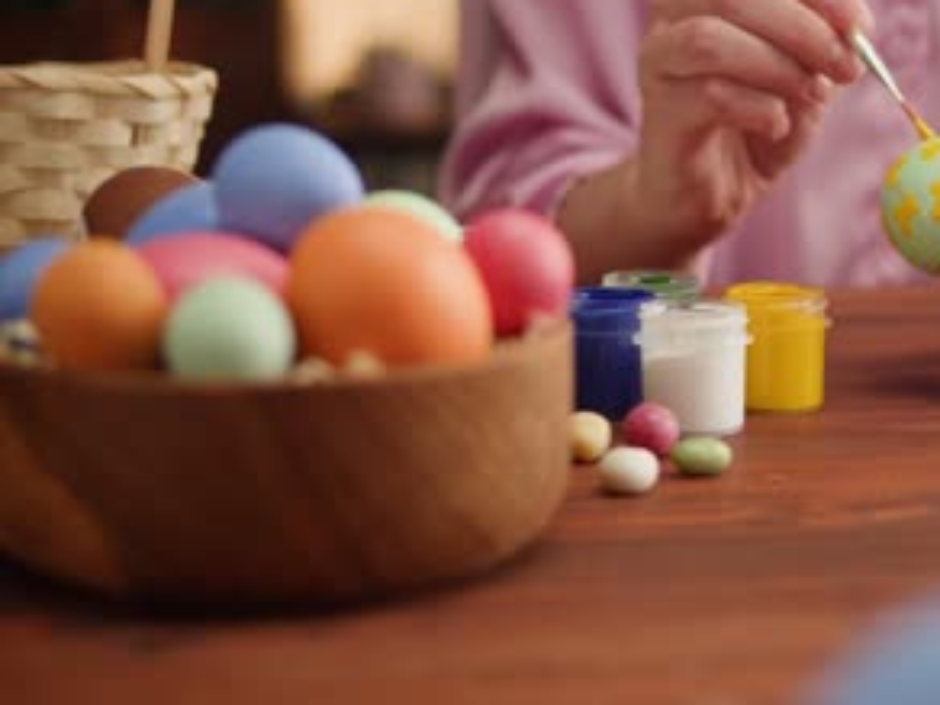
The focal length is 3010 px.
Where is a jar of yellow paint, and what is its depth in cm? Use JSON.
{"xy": [783, 346], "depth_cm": 102.6}
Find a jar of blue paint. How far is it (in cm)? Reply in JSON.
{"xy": [610, 349], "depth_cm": 100.5}
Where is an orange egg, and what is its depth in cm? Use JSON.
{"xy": [387, 291], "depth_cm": 79.0}
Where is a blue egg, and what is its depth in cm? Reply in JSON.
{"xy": [281, 181], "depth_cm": 83.8}
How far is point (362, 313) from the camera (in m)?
0.792
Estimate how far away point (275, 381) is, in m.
0.776
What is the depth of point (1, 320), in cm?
84.6
